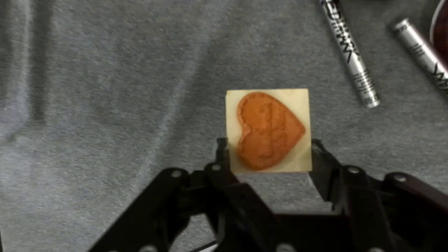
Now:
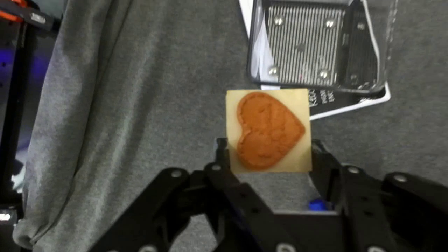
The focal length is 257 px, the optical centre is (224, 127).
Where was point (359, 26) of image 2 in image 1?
out of view
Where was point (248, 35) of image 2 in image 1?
out of view
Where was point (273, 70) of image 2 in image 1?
out of view
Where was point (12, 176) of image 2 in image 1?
out of view
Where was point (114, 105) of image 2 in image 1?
out of view
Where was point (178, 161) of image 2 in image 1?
out of view
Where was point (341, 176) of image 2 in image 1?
on the gripper
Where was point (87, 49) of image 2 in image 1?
out of view
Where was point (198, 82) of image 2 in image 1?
out of view
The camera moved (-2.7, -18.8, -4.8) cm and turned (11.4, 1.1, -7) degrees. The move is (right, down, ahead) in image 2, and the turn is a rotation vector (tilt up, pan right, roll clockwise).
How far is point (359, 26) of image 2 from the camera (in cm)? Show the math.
Same point in image 1: out of view, so can't triangulate
Estimated depth ≈ 24.9 cm
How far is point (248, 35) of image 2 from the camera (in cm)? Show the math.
Same point in image 1: out of view, so can't triangulate
Estimated depth ≈ 28.4 cm
